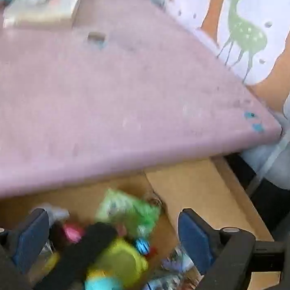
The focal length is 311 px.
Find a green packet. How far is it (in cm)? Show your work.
Location: (128, 212)
Endpoints: (101, 201), (154, 226)
Span in the image = √((154 - 101)² + (226 - 201)²) = 59 px
Actual span ≈ 7.3 cm
Depth = focal length · actual span / span in the image = 311 · 7.3 / 59 = 38.5 cm
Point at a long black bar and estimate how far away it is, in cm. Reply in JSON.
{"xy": [75, 261], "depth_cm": 30.1}
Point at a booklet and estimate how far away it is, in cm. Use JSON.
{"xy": [47, 4], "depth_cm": 35.7}
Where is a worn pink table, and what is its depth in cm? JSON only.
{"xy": [43, 113], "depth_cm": 23.7}
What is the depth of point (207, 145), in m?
0.25
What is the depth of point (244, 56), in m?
0.32
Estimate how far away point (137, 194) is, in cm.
41.8
